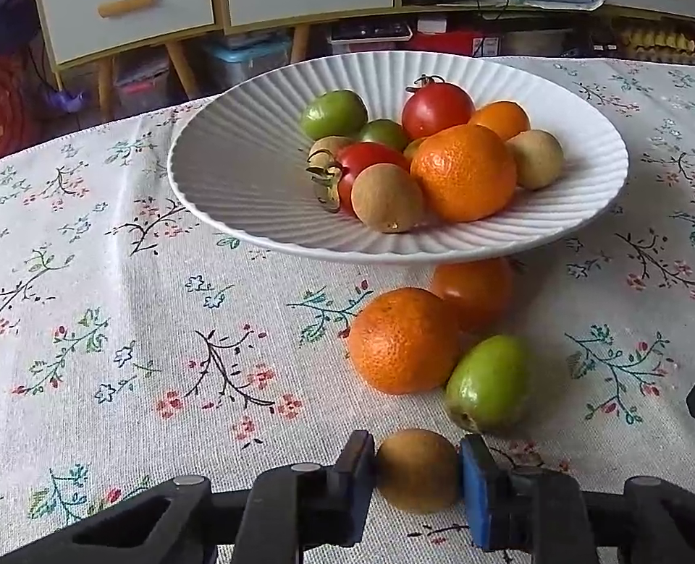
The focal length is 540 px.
depth to the small round tan fruit @ (418, 470):
5.3 inches
the green fruit @ (490, 382) distance from viewpoint:
6.1 inches
the floral tablecloth @ (69, 333) depth (from camera):
8.5 inches
foreground pick, the spot at pixel (35, 0) vs the spot at pixel (555, 290):
the spot at pixel (555, 290)
the spot at pixel (462, 40) vs the spot at pixel (399, 137) nearer camera:
the spot at pixel (399, 137)
lens-to-spot at pixel (601, 327) distance:
7.6 inches
est. distance the small round tan fruit @ (418, 470) to the floral tablecloth @ (69, 333):
6.5 inches
